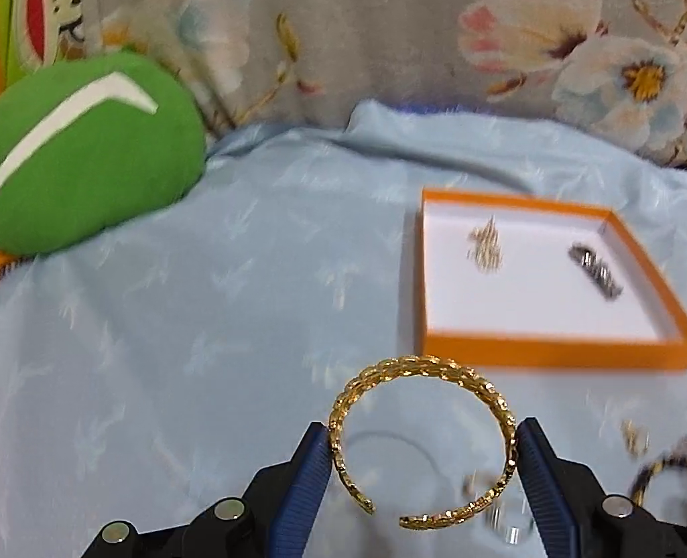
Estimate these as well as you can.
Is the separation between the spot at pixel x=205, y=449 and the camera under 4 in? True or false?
False

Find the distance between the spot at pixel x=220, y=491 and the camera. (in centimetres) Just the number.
18.5

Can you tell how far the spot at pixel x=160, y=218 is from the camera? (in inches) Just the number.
16.6

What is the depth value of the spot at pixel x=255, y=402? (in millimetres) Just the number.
232

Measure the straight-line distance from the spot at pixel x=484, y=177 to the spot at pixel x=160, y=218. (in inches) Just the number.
14.4

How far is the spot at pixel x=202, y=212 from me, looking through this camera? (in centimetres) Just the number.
41.9

